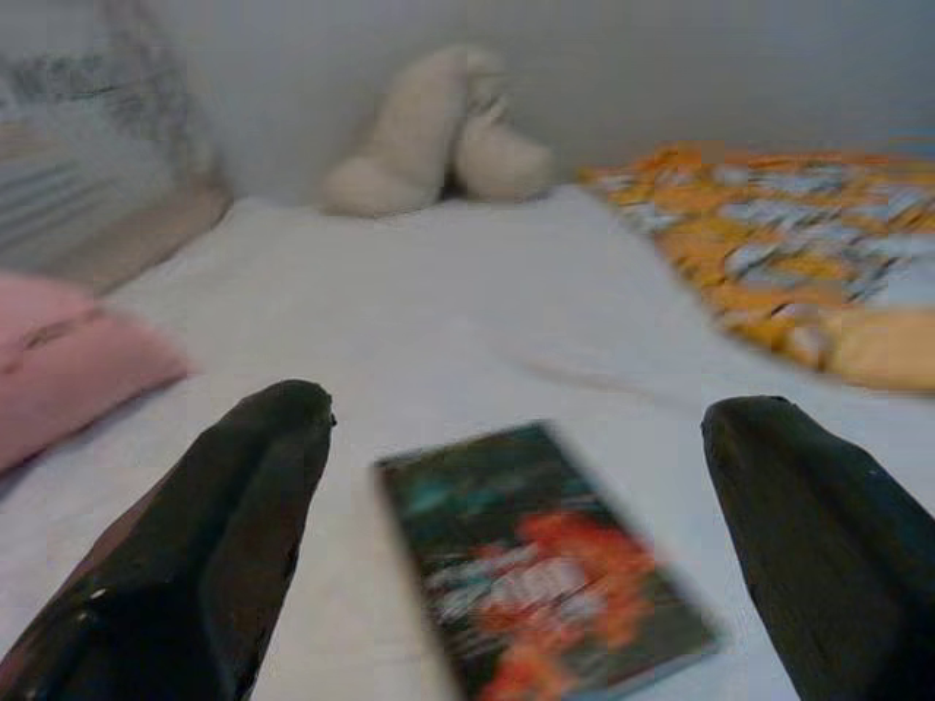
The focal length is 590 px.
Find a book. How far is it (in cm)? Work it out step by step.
Location: (541, 570)
Opposite edges: (425, 610), (627, 526)
Size in pixels = sqrt((627 - 425)**2 + (610 - 526)**2) = 219 px
Actual size ~ 13.9 cm
Depth = focal length * actual size / size in pixels = 590 * 13.9 / 219 = 37.4 cm
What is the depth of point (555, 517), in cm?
39.3
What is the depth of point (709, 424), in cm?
10.6
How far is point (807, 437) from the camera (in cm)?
8.0
